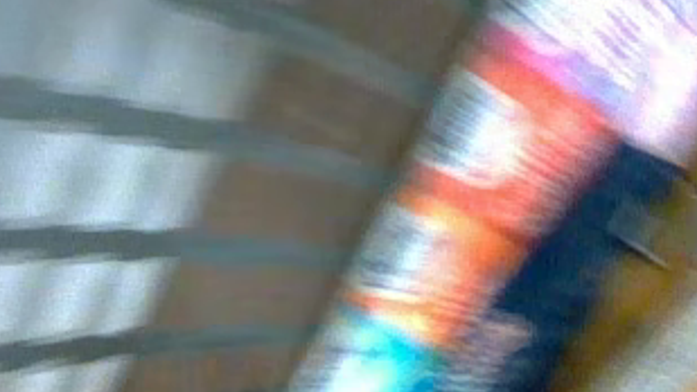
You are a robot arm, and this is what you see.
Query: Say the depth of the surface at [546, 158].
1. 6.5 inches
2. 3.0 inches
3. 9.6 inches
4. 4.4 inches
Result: 3
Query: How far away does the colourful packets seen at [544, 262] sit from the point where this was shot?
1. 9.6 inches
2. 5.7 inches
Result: 1
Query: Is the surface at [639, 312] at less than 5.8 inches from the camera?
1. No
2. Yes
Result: 1
